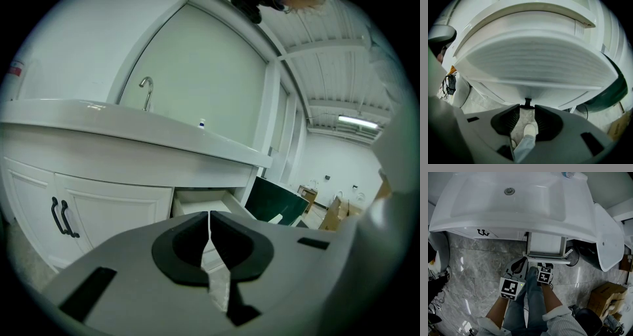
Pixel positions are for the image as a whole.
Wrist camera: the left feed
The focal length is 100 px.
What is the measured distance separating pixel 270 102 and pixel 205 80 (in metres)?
1.002

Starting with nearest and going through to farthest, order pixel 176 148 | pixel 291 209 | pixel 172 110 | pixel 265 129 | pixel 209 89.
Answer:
1. pixel 176 148
2. pixel 291 209
3. pixel 172 110
4. pixel 209 89
5. pixel 265 129

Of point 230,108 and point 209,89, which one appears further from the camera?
point 230,108

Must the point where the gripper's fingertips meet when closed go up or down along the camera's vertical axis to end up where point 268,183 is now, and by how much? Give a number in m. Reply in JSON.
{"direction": "down", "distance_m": 0.038}

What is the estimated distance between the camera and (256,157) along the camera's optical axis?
0.303 metres

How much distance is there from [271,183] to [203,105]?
0.834m

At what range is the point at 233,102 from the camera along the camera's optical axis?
3.188 feet

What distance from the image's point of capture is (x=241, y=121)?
3.610 ft

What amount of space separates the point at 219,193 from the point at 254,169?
0.181 m

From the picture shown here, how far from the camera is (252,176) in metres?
0.376

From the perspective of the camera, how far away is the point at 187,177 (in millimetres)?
243

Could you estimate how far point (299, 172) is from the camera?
272.9cm

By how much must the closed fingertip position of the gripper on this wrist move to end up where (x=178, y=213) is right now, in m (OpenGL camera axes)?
(-0.090, -0.075, -0.139)

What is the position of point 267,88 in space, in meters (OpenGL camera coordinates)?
(0.898, 1.197, -1.151)

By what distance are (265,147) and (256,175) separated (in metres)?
1.099

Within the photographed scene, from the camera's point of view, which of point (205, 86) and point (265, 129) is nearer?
point (205, 86)

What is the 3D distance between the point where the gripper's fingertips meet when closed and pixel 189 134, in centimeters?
13.8

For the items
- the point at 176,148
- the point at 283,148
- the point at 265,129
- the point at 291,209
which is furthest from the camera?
the point at 283,148

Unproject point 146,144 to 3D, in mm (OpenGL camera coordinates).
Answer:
(-124, 44, -174)

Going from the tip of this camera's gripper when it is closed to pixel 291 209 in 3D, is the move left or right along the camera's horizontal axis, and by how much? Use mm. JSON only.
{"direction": "right", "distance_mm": 431}

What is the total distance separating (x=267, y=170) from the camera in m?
2.042

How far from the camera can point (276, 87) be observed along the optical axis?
43.53 inches

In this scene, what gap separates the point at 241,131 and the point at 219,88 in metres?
0.551

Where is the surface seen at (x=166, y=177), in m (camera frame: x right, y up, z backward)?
(-0.097, -0.025, -0.216)

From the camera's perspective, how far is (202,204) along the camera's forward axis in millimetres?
385

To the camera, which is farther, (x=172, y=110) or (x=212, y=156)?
(x=172, y=110)

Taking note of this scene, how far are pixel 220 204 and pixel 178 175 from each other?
268mm
